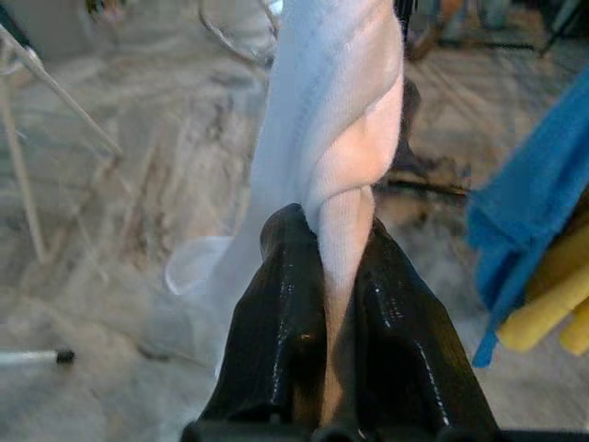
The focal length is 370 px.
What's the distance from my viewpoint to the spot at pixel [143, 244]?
Close to 1008 millimeters.
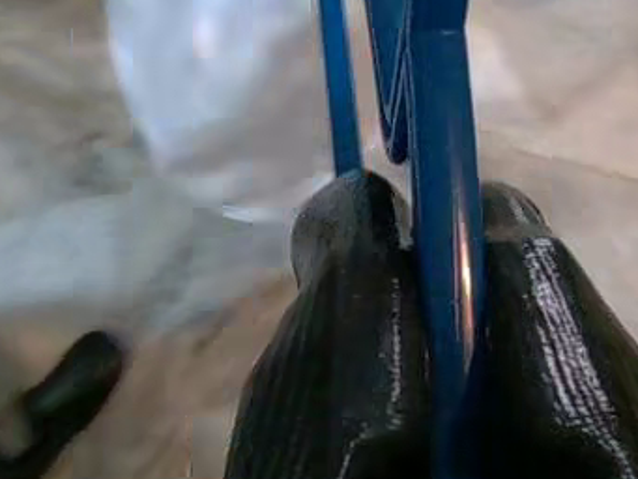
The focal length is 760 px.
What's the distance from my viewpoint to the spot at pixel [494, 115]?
Close to 876 millimeters.
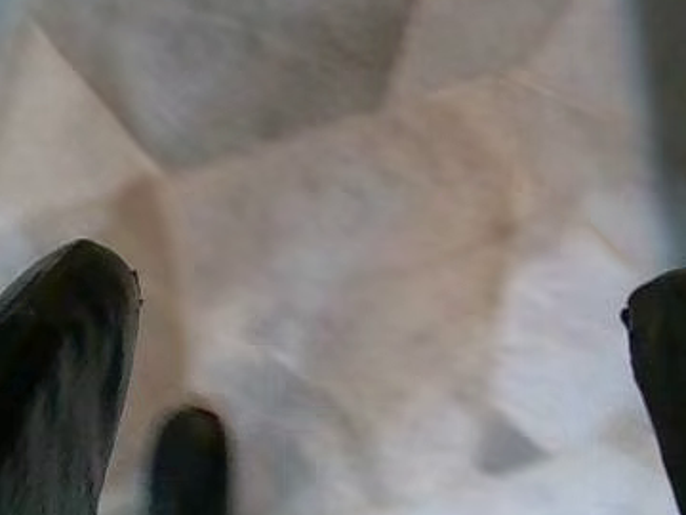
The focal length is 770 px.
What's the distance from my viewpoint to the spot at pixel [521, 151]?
Close to 652 millimeters.
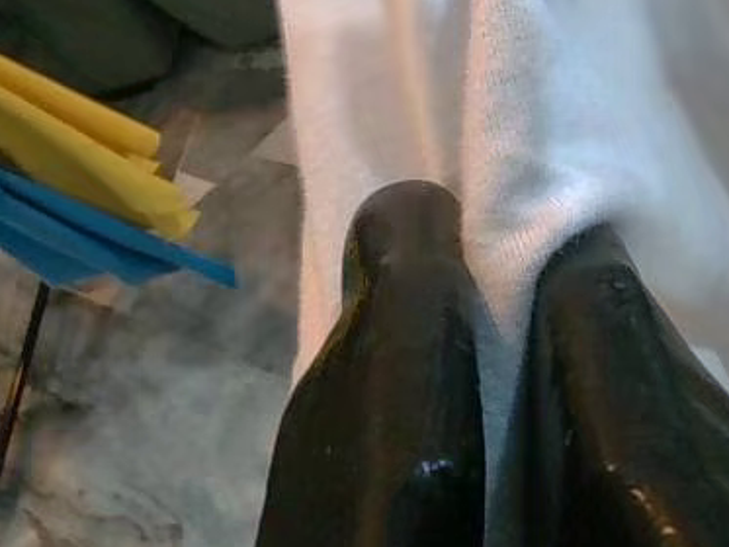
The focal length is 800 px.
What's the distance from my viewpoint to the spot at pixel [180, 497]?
Close to 1093 millimeters.
